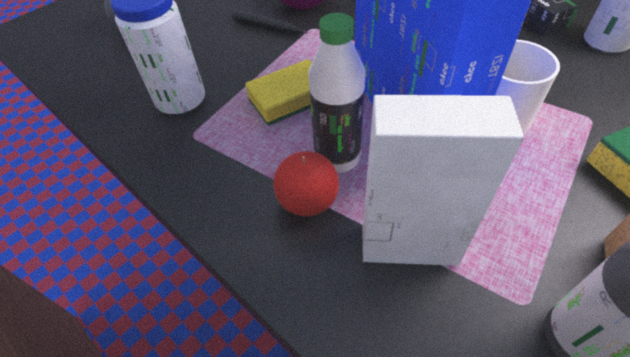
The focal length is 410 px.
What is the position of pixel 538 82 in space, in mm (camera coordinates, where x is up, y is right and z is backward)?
(100, 235, -426)

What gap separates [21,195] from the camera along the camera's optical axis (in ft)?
5.045

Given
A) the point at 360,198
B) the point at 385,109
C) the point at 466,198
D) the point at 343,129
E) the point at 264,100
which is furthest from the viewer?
the point at 264,100

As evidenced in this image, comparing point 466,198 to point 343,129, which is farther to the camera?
point 343,129

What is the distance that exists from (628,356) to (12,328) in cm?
89.4

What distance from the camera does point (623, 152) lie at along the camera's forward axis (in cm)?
41.9

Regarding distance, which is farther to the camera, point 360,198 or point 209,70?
point 209,70

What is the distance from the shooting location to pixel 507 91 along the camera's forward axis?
0.441 metres

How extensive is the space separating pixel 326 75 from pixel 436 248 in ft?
0.607

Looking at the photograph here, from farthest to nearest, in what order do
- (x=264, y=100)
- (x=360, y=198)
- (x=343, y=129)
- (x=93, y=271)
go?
(x=93, y=271)
(x=264, y=100)
(x=360, y=198)
(x=343, y=129)

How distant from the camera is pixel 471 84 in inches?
14.04

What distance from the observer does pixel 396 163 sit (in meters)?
0.280

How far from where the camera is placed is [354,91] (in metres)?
0.382

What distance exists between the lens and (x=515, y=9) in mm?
308

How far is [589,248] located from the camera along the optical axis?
39.6 cm

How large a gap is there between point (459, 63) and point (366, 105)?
0.210m

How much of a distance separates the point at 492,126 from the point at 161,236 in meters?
1.327

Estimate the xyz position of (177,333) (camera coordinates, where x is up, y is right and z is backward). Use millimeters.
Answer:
(-454, -401, -1191)

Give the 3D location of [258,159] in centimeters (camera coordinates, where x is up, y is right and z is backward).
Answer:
(2.3, -6.7, -48.7)

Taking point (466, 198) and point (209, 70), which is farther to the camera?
point (209, 70)

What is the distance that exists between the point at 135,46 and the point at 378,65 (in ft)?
0.913

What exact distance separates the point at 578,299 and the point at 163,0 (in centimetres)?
47.6

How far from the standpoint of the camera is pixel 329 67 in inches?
14.38
